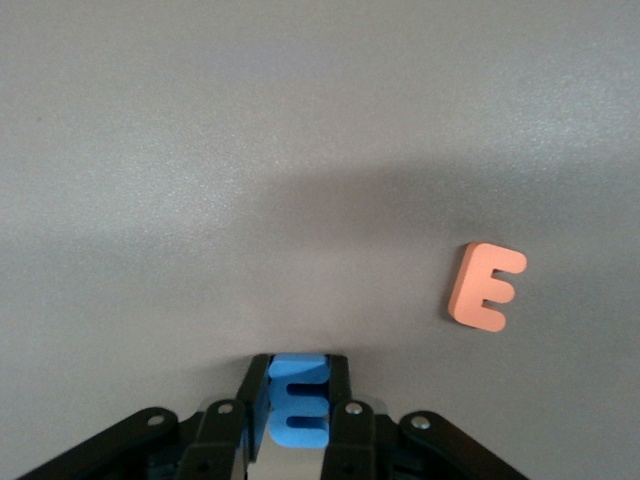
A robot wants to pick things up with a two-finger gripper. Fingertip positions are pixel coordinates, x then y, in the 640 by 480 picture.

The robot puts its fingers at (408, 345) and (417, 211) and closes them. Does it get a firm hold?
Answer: No

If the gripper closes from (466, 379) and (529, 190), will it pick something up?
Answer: Yes

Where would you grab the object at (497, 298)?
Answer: [[428, 269], [534, 298]]

